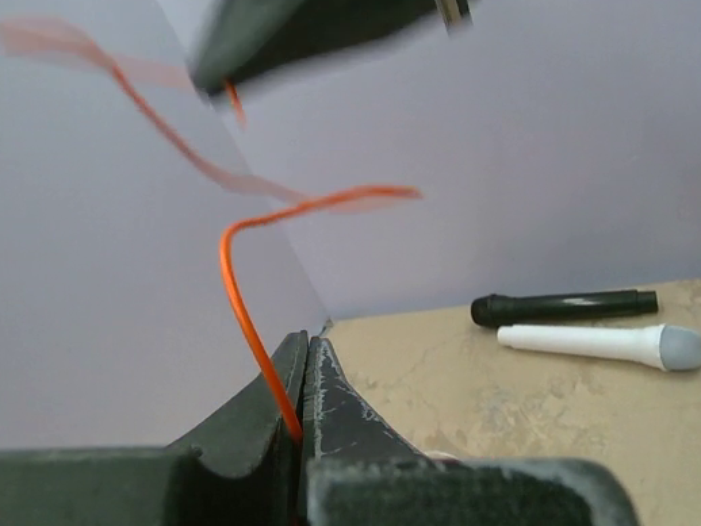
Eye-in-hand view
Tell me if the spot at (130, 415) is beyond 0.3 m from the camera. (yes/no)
yes

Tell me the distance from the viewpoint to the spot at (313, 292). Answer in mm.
Looks like 1012 mm.

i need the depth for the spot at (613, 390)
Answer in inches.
22.7 in, roughly.

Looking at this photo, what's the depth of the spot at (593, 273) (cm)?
About 76.1 cm.

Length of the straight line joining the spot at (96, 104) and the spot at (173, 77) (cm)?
Around 15.5 cm, point to point.

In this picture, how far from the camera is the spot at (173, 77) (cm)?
The camera is 83.5 cm from the spot at (173, 77).

